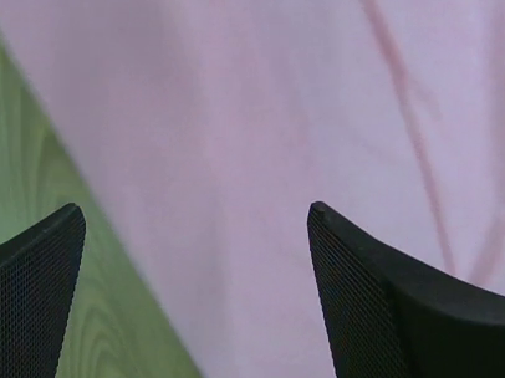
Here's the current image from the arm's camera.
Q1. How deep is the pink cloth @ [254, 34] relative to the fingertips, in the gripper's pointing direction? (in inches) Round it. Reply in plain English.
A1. Looking down the gripper's axis, the fingertips are behind the pink cloth @ [254, 34] by 4 inches.

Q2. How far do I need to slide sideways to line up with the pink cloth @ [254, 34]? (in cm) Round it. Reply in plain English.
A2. The horizontal offset in the image from the tool tip to the pink cloth @ [254, 34] is 3 centimetres right.

